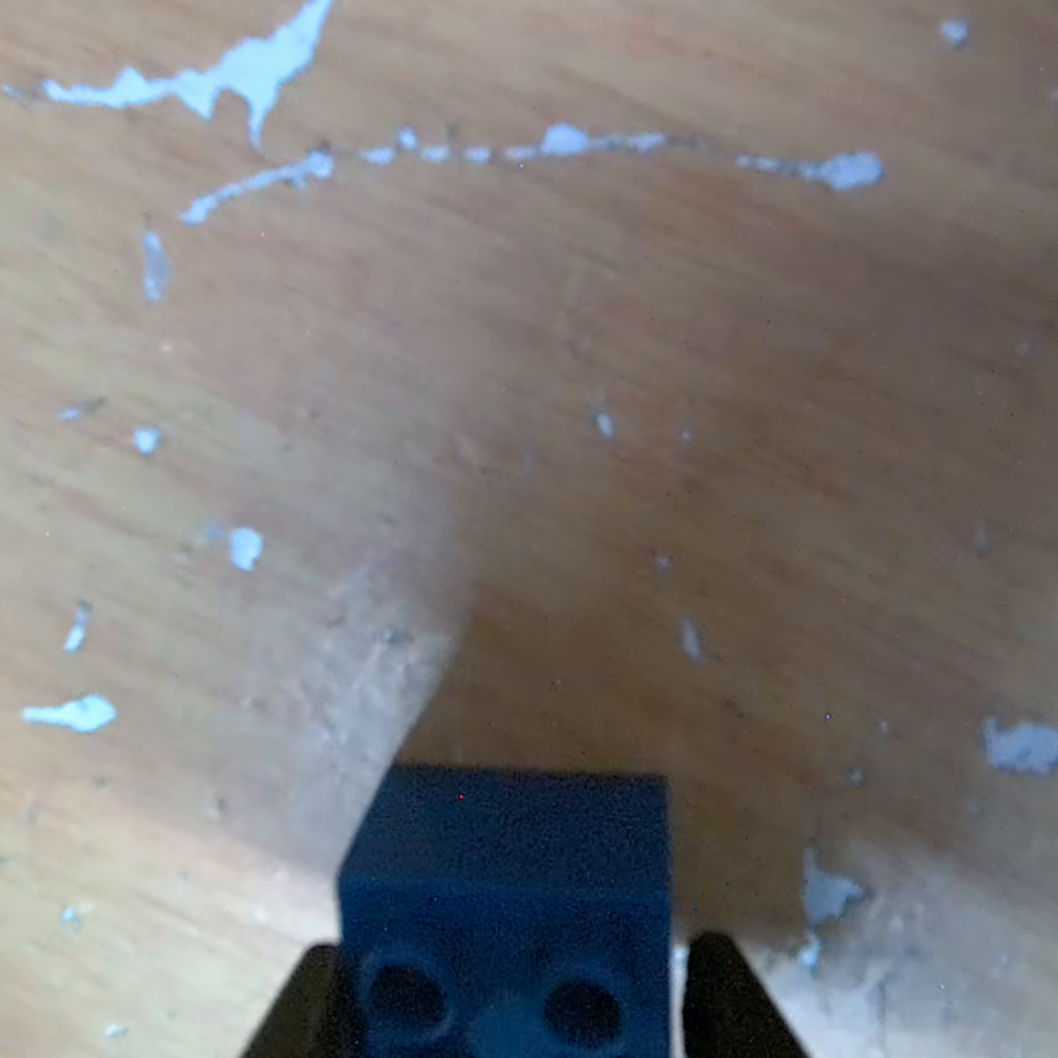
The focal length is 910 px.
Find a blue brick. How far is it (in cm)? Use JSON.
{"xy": [500, 881], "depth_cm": 8.4}
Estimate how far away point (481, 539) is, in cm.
9.3
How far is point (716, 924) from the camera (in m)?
0.099
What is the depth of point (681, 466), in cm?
8.8
